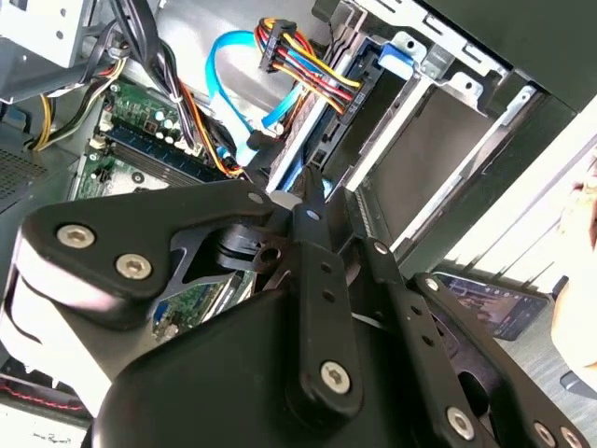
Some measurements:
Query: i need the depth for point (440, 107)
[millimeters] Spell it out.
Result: Two hundred eighty-one millimetres.
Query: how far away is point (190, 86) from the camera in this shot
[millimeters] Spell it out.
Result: Three hundred thirty-two millimetres.
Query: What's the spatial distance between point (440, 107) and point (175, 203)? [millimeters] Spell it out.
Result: Two hundred fifty millimetres.
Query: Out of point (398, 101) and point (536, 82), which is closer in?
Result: Point (536, 82).
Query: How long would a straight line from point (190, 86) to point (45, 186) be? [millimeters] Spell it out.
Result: One hundred fifty-three millimetres.
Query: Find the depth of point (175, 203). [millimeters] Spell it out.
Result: Ninety-one millimetres.
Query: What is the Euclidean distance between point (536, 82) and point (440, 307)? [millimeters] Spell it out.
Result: One hundred twenty-two millimetres.
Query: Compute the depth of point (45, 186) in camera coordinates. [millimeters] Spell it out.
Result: Three hundred fourteen millimetres.
